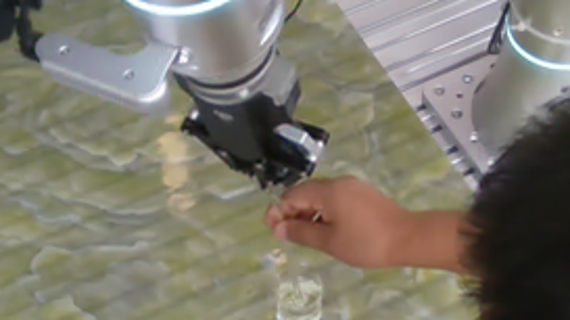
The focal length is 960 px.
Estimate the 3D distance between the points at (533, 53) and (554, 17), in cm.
6.3
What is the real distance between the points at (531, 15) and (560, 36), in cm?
4.0
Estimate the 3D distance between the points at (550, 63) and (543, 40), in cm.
3.4
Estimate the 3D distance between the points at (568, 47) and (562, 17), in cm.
4.5
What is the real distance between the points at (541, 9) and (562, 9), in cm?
2.5
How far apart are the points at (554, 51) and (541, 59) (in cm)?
2.1
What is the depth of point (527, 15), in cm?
108.1
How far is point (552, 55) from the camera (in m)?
1.10
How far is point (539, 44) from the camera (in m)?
1.10
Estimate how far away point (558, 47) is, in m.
1.09
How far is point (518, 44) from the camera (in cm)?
112.3
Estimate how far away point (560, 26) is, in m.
1.06
